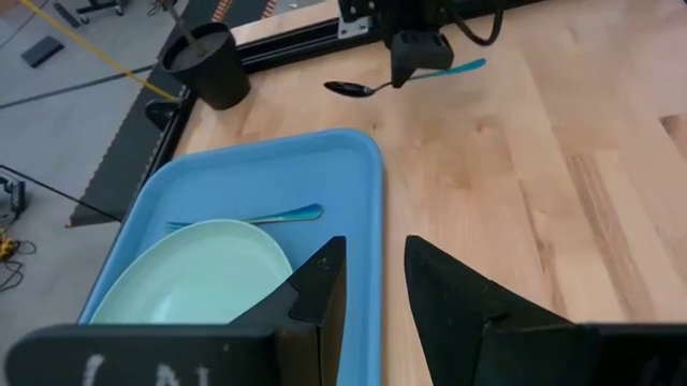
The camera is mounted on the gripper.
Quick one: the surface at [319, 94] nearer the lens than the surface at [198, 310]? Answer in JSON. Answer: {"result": false}
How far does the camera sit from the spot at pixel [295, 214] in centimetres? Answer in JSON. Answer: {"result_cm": 42}
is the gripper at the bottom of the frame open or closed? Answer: It's open, with a gap between the two black fingers.
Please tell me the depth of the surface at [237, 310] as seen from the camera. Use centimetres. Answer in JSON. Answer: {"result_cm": 37}
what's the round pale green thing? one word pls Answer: Plate
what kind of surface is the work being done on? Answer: A light wooden tabletop
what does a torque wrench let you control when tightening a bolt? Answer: How much torque is applied
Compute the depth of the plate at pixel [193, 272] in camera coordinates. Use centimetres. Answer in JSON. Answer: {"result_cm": 41}
